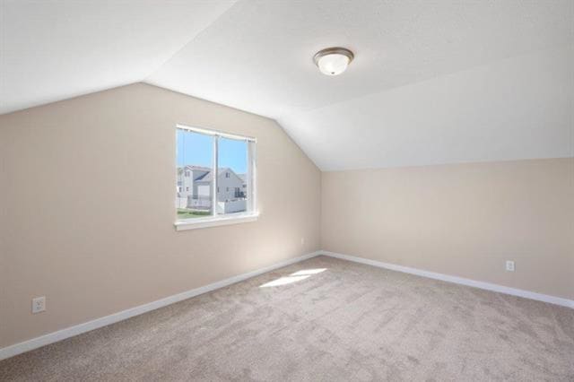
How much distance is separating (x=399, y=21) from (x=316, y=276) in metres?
3.11

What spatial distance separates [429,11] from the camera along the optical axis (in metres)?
1.60

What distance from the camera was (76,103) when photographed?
229cm

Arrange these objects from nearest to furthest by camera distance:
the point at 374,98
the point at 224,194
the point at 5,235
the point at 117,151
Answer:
the point at 5,235
the point at 117,151
the point at 374,98
the point at 224,194

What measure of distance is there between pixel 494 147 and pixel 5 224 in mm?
4648

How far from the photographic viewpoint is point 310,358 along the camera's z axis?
201 centimetres

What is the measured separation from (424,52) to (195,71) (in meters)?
1.91

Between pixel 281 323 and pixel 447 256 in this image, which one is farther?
pixel 447 256

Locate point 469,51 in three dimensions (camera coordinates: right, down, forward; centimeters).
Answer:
(138, -106, 204)

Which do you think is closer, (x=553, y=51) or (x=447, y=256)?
(x=553, y=51)

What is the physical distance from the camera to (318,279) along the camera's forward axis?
12.1 feet

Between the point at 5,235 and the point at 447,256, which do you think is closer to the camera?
the point at 5,235

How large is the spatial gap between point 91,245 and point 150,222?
524 millimetres

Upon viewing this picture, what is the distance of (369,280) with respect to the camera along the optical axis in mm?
3633

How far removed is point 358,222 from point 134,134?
3455 millimetres

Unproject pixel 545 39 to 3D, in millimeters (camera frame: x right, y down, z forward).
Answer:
(1776, -1044, 1852)

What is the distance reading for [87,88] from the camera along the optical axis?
84.7 inches

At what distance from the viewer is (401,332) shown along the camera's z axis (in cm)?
235

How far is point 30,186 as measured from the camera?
2078 mm

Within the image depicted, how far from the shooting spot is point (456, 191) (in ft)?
11.7

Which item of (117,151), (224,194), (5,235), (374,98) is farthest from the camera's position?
(224,194)

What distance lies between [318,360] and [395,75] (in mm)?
2492

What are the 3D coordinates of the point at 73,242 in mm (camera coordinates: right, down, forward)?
(-1812, 437, 2285)
